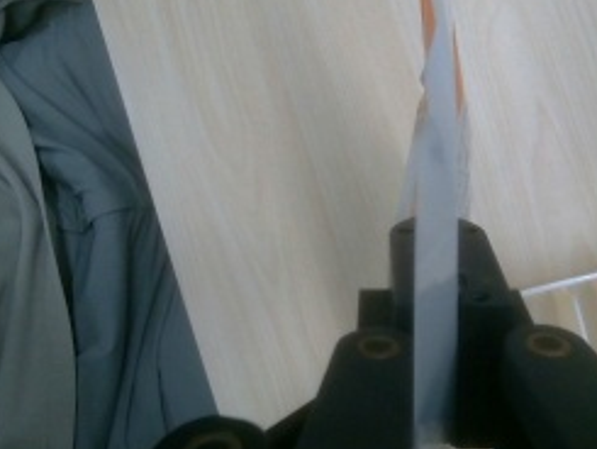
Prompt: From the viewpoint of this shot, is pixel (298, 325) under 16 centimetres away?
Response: no

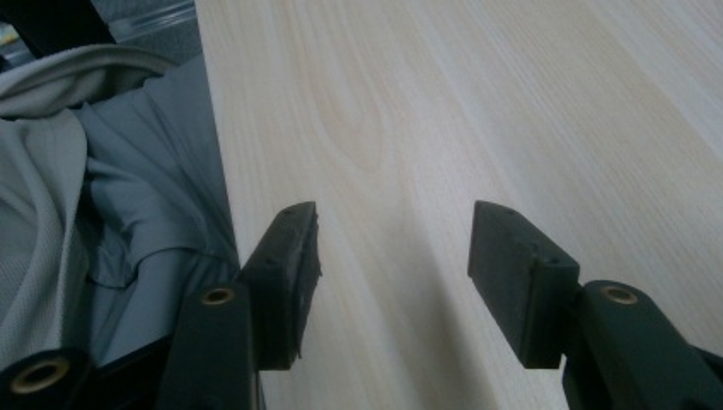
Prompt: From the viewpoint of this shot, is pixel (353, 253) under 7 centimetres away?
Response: no

